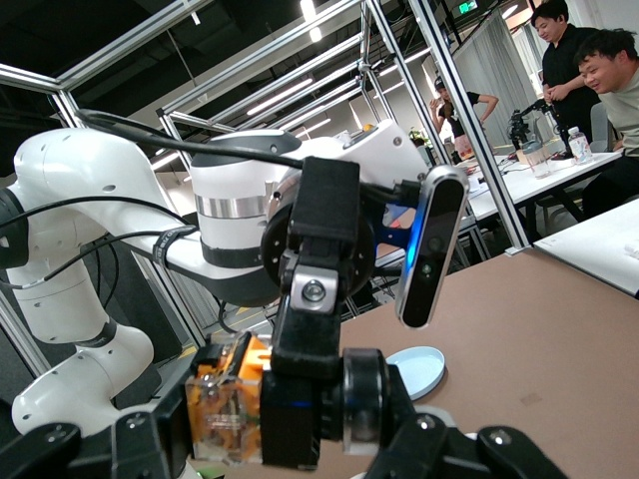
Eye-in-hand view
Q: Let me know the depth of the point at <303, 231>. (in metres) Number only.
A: 0.156
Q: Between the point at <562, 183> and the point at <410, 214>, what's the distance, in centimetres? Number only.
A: 201.5
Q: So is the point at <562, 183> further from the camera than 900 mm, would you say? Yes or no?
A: Yes.
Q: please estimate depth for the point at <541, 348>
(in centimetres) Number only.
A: 75.5
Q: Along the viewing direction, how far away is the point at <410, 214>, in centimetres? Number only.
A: 22.1
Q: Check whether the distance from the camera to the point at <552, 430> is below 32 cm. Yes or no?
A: No.
